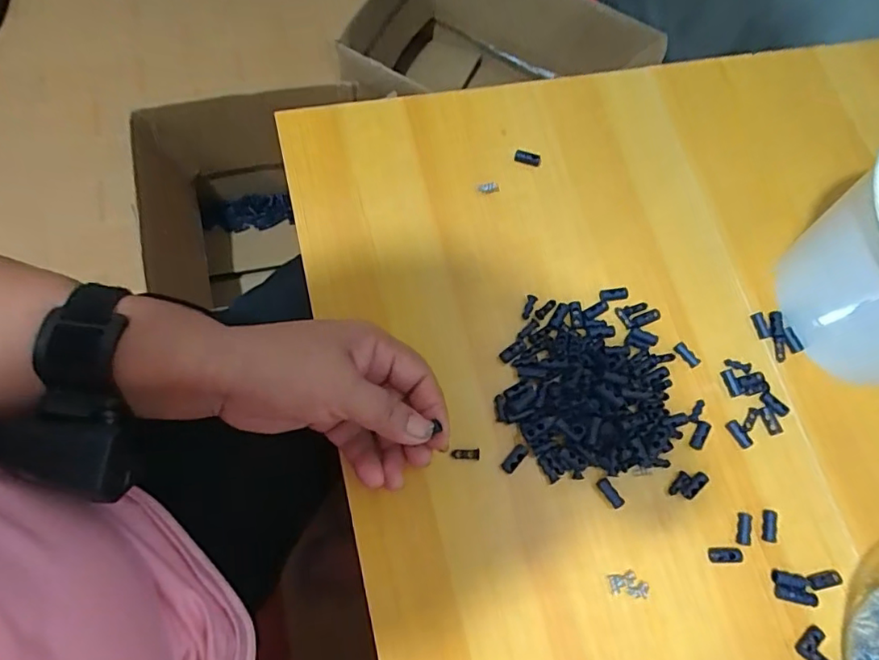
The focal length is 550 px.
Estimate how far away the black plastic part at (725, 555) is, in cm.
33.0
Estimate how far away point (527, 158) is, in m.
0.404
